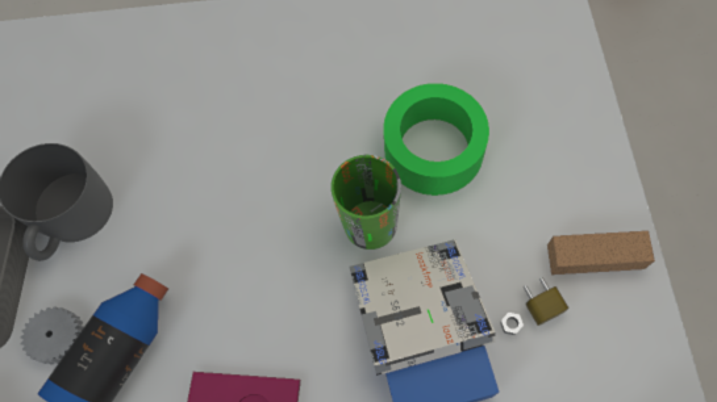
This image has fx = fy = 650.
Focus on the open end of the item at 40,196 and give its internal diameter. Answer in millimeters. 81 millimeters
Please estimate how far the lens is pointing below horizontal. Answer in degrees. 67°
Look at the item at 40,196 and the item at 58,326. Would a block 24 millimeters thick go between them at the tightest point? yep
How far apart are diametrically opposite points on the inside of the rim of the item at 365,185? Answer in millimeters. 59 millimeters
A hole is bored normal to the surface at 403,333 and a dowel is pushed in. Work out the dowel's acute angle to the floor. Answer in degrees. 65°
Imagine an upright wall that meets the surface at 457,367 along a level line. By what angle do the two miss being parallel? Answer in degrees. 90°
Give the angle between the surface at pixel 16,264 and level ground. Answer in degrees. 90°
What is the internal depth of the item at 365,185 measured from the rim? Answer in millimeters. 97 millimeters
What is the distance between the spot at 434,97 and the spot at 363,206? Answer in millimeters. 139 millimeters
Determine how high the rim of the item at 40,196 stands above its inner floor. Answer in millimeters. 61 millimeters
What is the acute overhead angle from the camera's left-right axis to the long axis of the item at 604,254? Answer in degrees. 2°
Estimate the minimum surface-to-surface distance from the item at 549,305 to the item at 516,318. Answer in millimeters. 12 millimeters
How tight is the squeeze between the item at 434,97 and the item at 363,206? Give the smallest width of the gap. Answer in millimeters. 27 millimeters
